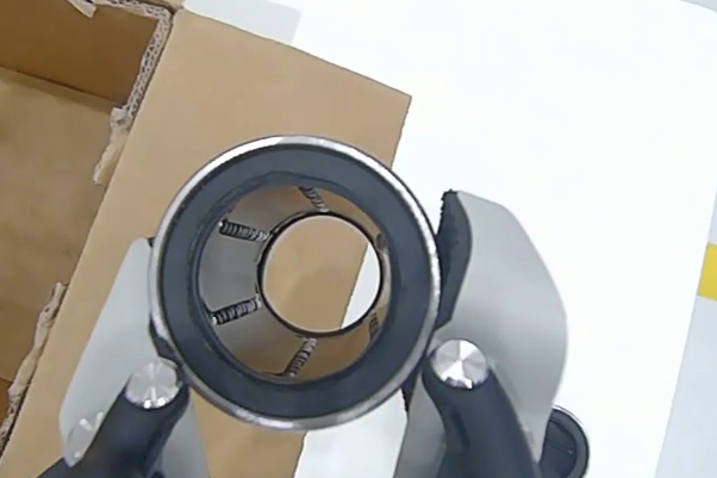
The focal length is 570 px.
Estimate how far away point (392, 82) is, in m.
0.429
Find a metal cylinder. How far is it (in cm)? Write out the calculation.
Pixel: (273, 367)
Edges: (295, 137), (295, 429)
Apparent size = 429 - 137 = 292 px
Actual size: about 4.9 cm
Depth = focal length * actual size / apparent size = 570 * 4.9 / 292 = 9.6 cm
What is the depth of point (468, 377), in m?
0.086
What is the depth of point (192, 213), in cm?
9.8
